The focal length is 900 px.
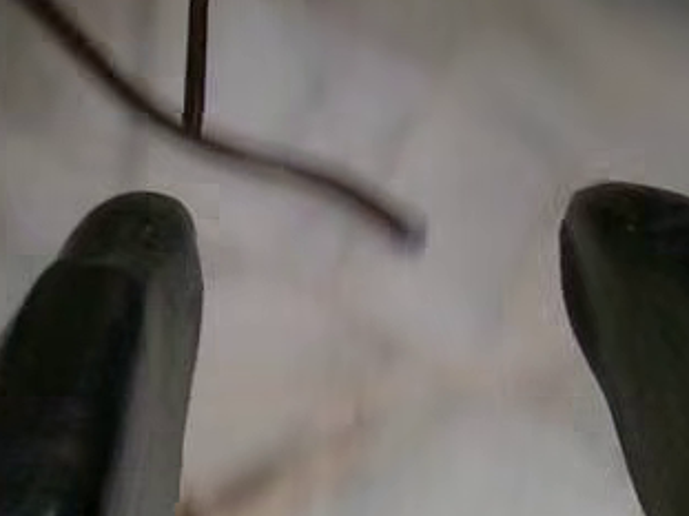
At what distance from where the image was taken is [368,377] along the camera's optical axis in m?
0.754

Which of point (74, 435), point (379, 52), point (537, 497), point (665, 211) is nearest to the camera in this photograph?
point (74, 435)

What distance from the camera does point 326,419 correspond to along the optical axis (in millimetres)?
734

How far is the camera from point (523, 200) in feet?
2.707

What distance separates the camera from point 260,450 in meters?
0.718

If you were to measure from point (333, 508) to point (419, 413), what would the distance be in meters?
0.105

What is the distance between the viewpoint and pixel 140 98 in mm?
667

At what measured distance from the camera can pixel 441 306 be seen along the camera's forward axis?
2.574 feet

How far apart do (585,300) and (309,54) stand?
798 mm

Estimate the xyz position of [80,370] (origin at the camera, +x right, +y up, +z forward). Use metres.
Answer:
(-0.018, -0.008, 0.062)

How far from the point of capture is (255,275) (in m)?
0.786

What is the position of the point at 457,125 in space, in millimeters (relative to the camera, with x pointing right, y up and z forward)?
(106, 125, 848)

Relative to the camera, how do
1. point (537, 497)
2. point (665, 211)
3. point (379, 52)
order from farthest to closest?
point (379, 52) → point (537, 497) → point (665, 211)

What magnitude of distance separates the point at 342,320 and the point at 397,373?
6.5 cm

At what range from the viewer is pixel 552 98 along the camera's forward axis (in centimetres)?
86.0

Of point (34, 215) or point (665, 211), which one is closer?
point (665, 211)

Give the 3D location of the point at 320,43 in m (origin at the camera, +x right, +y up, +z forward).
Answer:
(-0.024, 0.210, 0.873)

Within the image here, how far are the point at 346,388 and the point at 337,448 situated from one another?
0.050 meters

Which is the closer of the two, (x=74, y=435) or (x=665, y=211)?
(x=74, y=435)

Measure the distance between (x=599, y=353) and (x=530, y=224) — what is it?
73.7 cm

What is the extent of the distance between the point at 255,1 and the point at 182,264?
84.9 centimetres

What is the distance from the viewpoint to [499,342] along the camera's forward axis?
77.5cm

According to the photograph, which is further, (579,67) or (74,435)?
(579,67)
